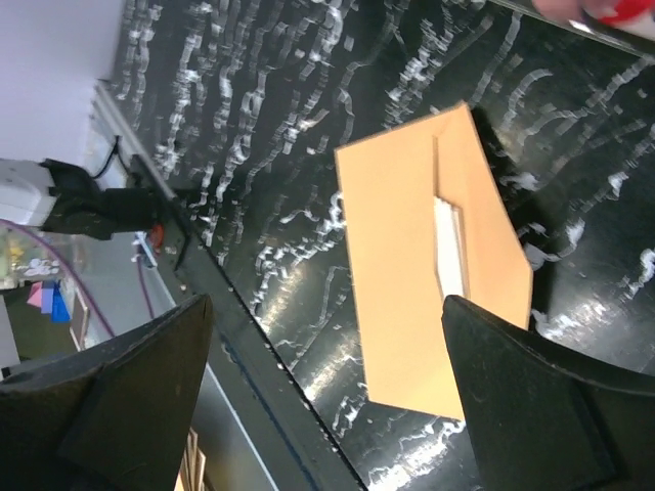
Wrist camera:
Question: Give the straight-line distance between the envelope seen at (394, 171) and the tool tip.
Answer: My estimate: 0.186 meters.

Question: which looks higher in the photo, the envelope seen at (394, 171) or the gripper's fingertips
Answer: In the photo, the envelope seen at (394, 171) appears higher than the gripper's fingertips.

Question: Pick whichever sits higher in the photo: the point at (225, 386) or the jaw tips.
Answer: In the photo, the jaw tips appear higher than the point at (225, 386).

